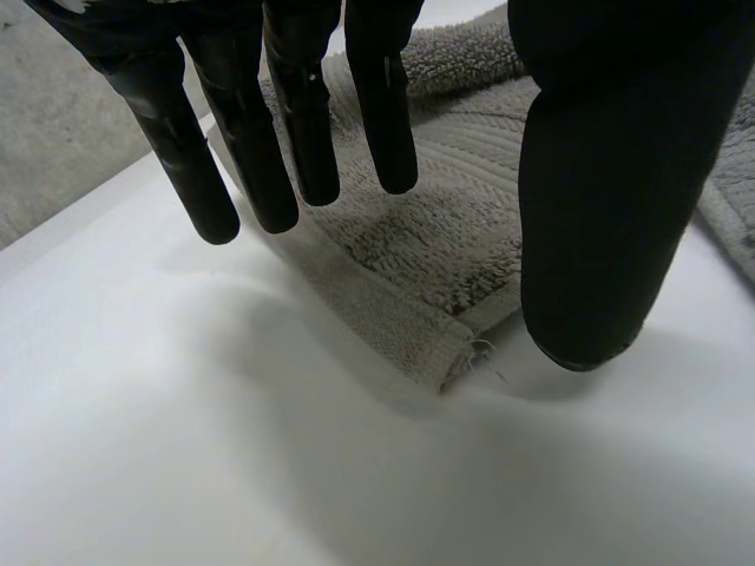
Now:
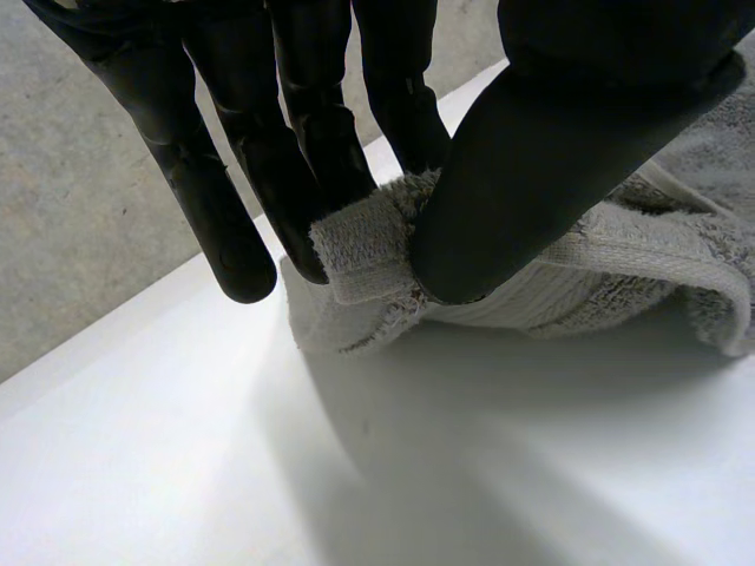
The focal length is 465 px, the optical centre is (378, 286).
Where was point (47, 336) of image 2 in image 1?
out of view
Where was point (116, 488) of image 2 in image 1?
out of view
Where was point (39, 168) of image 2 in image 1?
out of view
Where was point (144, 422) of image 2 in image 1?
out of view
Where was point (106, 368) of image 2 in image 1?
out of view
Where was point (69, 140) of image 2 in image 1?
out of view
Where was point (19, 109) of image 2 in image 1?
out of view
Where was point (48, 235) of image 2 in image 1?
out of view
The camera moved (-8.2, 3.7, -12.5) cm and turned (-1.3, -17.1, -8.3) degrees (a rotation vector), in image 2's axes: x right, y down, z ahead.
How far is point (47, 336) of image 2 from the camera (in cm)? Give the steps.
Match in image 1: out of view, so can't triangulate
Estimated depth ≈ 60.1 cm
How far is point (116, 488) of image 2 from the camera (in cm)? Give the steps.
Match in image 1: out of view, so can't triangulate
Estimated depth ≈ 27.3 cm
